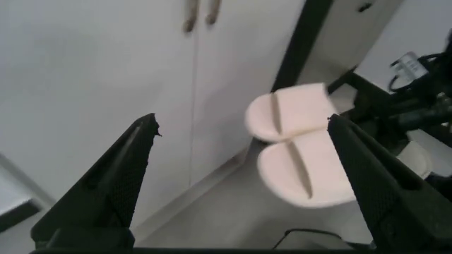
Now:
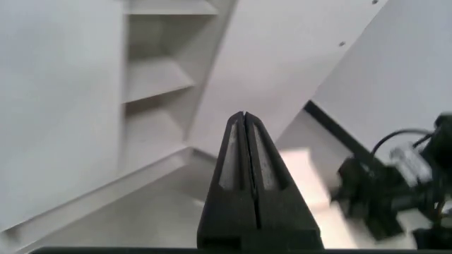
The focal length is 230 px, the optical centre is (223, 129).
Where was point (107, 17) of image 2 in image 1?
[179, 38]
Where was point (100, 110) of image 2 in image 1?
[176, 128]
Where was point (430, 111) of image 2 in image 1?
out of view
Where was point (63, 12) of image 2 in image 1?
[144, 43]
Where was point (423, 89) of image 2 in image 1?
out of view
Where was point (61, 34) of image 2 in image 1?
[142, 64]
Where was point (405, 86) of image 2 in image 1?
out of view
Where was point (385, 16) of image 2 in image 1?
out of view
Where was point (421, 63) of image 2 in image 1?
out of view
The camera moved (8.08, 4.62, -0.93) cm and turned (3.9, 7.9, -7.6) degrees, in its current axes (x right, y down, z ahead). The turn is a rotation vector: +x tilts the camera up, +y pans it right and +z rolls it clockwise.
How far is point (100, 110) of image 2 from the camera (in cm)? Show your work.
Same point in image 1: (176, 128)
Lens distortion: small
Corrected for the turn = (176, 128) rotated by (-3.9, -7.9, 7.6) degrees = (141, 135)
Parallax in x = 141 − 100 = 41 px
Pixels from centre = 141 − 223 = -82 px
Depth = (focal length × move right − pixels from centre × move ahead) / parallax = (230 × 8.08 − (-82) × (-0.93)) / 41 = (1858.4 − 76.26) / 41 = 1782.14 / 41 = 43.5 cm
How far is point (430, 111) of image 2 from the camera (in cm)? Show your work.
Same point in image 1: out of view, so can't triangulate
Depth by eye ≈ 104.2 cm
